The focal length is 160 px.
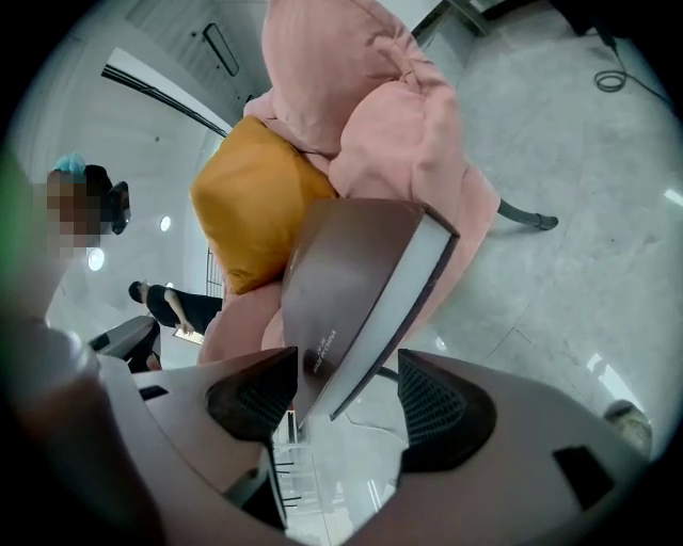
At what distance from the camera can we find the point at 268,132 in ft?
1.115

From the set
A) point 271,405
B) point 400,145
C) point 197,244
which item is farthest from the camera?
point 197,244

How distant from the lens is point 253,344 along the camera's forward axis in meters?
0.252

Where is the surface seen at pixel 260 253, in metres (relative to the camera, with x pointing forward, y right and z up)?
(0.343, -0.188, 0.043)

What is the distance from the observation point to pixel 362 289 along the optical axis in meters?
0.069

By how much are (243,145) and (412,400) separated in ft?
1.925

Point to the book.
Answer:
[352, 277]

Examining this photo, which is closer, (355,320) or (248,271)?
(355,320)

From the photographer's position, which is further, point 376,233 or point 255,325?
point 255,325

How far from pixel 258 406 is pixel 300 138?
43.3 cm

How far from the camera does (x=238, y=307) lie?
0.322 meters

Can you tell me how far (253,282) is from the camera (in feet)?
1.208

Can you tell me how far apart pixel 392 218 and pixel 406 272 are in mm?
26

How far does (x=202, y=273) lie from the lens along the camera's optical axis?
17.686ft

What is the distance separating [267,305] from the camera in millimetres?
343

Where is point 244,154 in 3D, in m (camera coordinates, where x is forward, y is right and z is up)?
(0.334, -0.263, 0.315)

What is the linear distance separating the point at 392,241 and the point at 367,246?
1.5 cm

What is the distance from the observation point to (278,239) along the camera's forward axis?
33.8 centimetres
